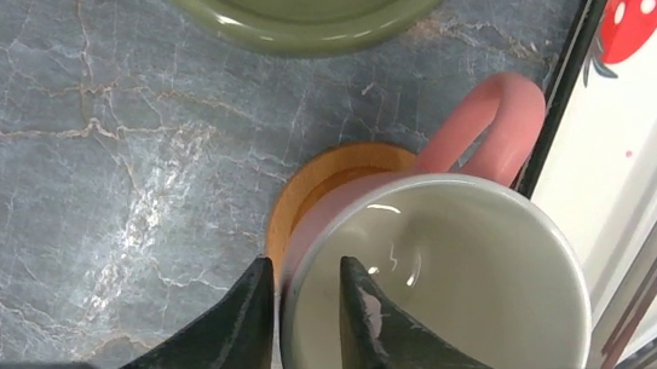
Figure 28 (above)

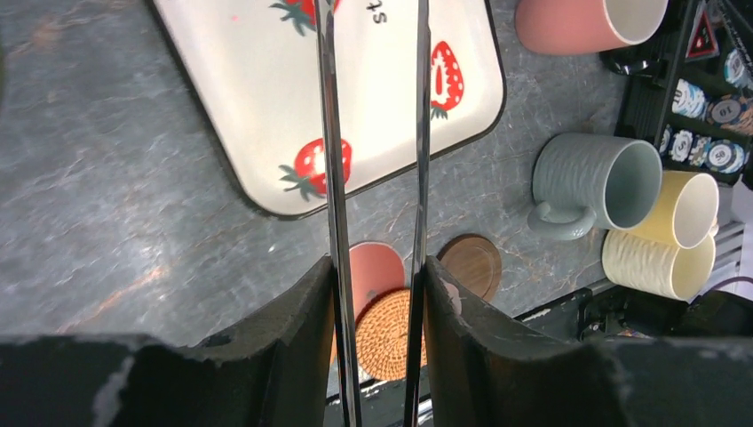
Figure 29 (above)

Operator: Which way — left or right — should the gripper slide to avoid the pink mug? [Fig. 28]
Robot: left
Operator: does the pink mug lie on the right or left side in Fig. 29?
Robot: right
